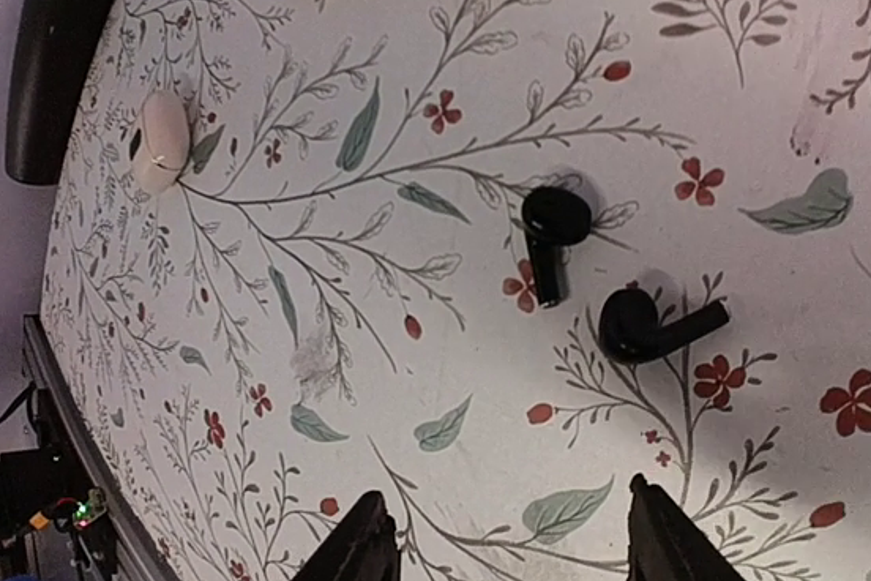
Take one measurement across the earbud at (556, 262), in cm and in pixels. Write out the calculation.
Physical size: about 3.0 cm
Endpoints: (556, 188), (556, 303)
Apparent size = 303 - 188 = 115 px
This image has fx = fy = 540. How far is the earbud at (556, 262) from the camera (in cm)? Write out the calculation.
Distance from the camera = focal length * physical size / apparent size = 540 * 3.0 / 115 = 14.1 cm
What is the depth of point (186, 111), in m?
0.253
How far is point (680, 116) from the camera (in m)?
0.132
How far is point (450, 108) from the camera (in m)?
0.167
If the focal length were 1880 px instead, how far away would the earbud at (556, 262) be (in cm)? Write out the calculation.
Distance from the camera = focal length * physical size / apparent size = 1880 * 3.0 / 115 = 49.0 cm
